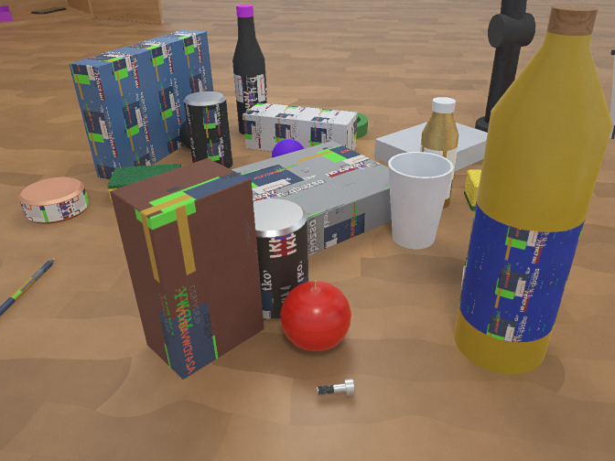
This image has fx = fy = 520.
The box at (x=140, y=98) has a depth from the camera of 84.6 cm.
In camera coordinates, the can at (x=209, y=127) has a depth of 82.1 cm.
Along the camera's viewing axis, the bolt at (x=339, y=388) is 45.5 cm out.
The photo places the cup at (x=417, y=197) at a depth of 61.3 cm.
